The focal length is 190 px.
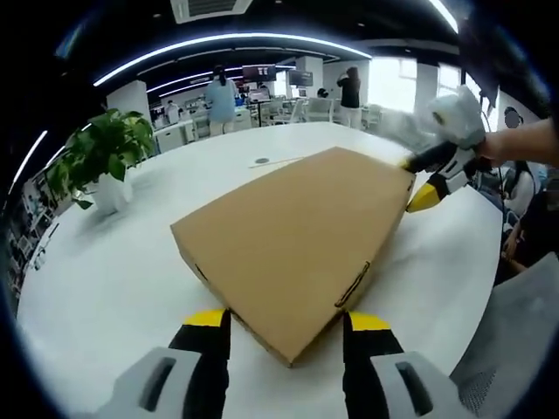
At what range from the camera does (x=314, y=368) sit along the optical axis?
0.13 m

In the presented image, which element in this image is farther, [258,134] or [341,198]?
[258,134]

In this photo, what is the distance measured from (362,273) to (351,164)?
172 mm

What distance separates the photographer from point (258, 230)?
135 millimetres

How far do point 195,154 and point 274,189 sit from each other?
63.5 centimetres

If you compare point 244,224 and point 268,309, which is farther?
point 244,224

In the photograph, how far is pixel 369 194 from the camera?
0.17 metres

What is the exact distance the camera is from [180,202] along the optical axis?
1.185ft

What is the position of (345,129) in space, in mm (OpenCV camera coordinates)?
(319, -547, 887)

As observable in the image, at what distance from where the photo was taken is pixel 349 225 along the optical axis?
0.451ft

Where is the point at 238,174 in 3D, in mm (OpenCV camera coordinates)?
(-129, -137, 446)

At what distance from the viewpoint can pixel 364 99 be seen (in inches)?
149.48

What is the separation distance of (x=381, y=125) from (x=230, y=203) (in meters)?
4.85

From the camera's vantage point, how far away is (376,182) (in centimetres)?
19.5

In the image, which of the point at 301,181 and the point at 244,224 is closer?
the point at 244,224

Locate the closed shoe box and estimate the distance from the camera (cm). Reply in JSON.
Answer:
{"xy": [292, 240], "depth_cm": 12.6}

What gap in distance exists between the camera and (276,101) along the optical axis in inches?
153.31

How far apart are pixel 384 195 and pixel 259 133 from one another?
793 millimetres

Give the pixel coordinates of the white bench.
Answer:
(96, 280)
